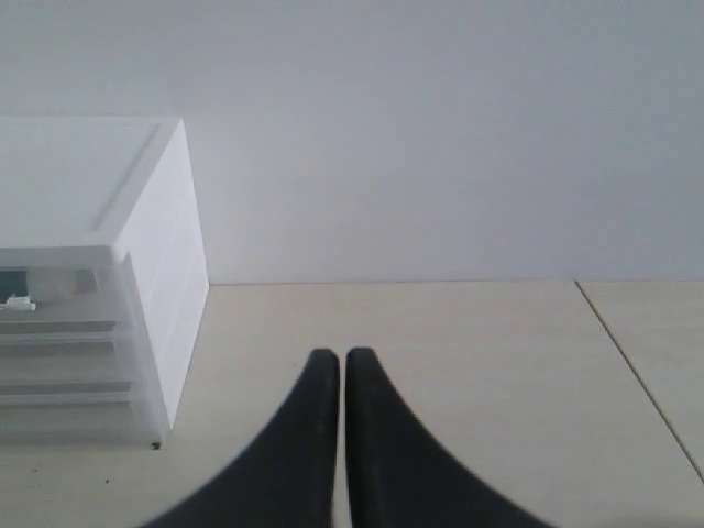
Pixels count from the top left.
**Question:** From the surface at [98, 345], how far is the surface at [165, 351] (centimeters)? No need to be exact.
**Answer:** 7 cm

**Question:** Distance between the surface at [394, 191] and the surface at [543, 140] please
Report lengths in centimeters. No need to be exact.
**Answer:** 18 cm

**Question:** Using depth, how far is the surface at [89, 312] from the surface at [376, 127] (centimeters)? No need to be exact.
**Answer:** 35 cm

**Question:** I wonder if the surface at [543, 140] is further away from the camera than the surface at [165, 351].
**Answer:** yes

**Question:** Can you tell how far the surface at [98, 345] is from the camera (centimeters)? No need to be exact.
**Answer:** 47 cm

